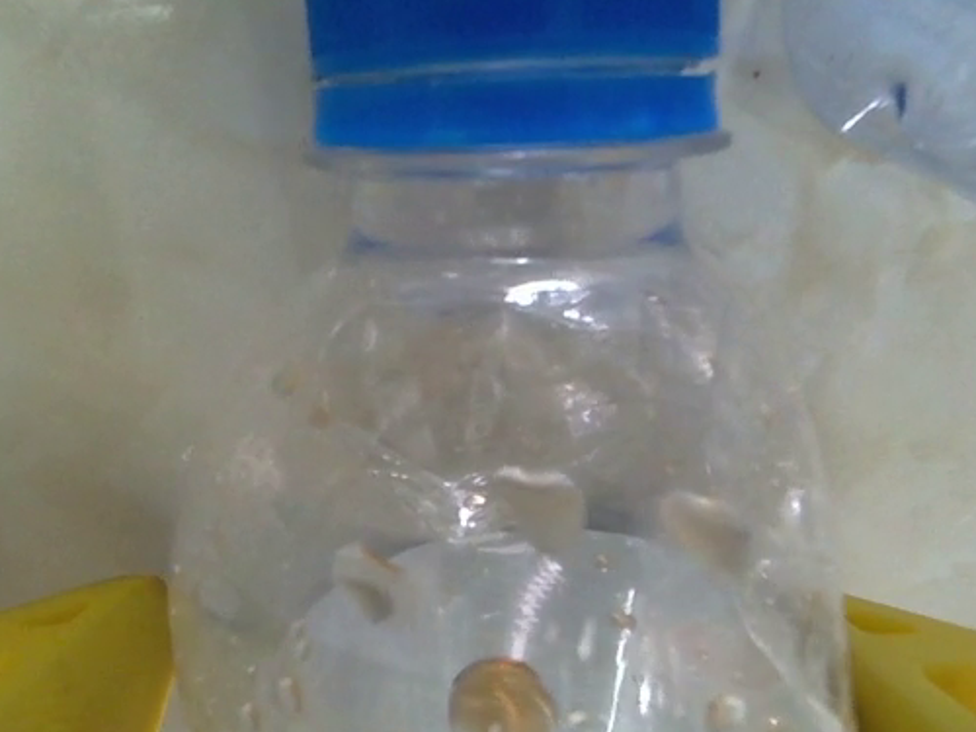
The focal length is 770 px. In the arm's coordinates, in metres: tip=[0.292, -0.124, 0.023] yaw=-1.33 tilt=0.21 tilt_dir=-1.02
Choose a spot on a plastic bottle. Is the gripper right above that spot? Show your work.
Plastic bottle: pixel (504, 547)
Where the gripper would land: (448, 560)
Gap right in the picture: about -0.001 m
Gap up in the picture: about 0.024 m
Picture right, in the arm's axes = (cos(yaw), sin(yaw)) = (cos(-1.33), sin(-1.33)) = (0.238, -0.971)
Picture up, in the arm's axes = (-sin(yaw), cos(yaw)) = (0.971, 0.238)
Move = gap right * picture right + gap up * picture up = -0.001 * (0.238, -0.971) + 0.024 * (0.971, 0.238) = (0.023, 0.007) m
New position = tip + move = (0.292, -0.124) + (0.023, 0.007) = (0.315, -0.117) m
Length of the move = sqrt(0.023^2 + 0.007^2) = 0.024 m
Lined up (within 0.02 m)? 0.024 >= 0.02, so no
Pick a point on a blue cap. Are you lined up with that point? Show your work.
Blue cap: pixel (500, 6)
Where the gripper would land: (448, 560)
Gap right in the picture: about 0.000 m
Gap up in the picture: about 0.069 m
Picture right, in the arm's axes = (cos(yaw), sin(yaw)) = (cos(-1.33), sin(-1.33)) = (0.238, -0.971)
Picture up, in the arm's axes = (-sin(yaw), cos(yaw)) = (0.971, 0.238)
Move = gap right * picture right + gap up * picture up = 0.000 * (0.238, -0.971) + 0.069 * (0.971, 0.238) = (0.067, 0.016) m
New position = tip + move = (0.292, -0.124) + (0.067, 0.016) = (0.359, -0.108) m
Length of the move = sqrt(0.067^2 + 0.016^2) = 0.069 m
Lined up (within 0.02 m)? 0.069 >= 0.02, so no
